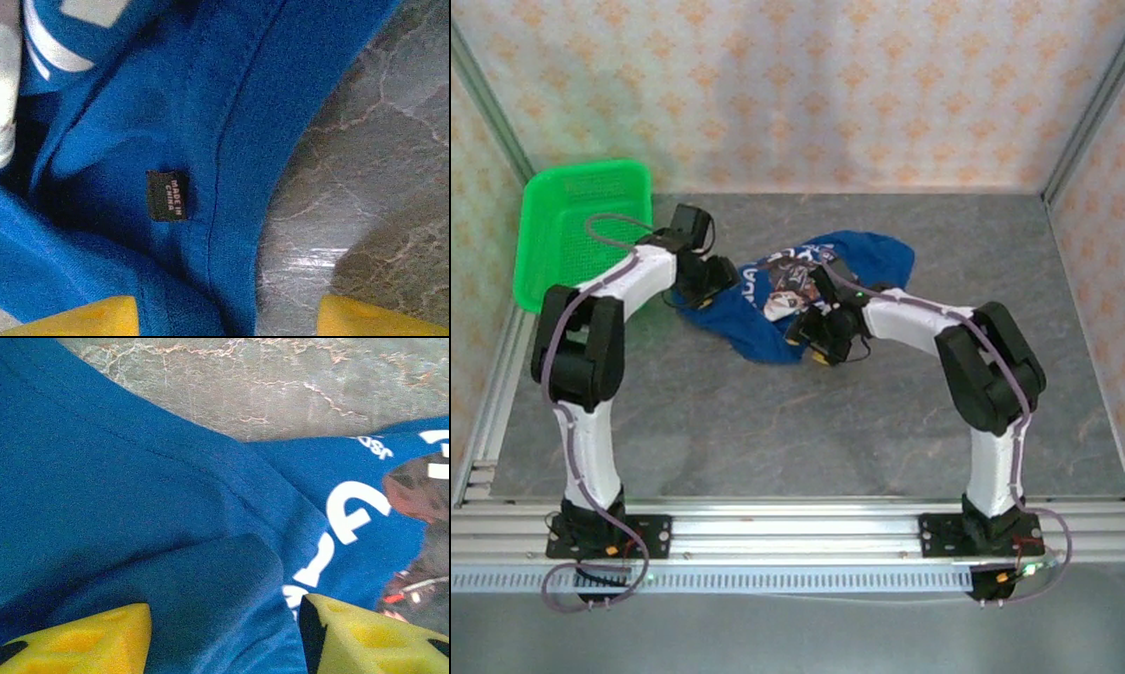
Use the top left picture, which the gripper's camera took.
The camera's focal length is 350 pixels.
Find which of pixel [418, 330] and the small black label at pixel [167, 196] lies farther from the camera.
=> the small black label at pixel [167, 196]
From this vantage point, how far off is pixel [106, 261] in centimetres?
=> 11.1 centimeters
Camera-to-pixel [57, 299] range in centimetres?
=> 14.8 centimeters
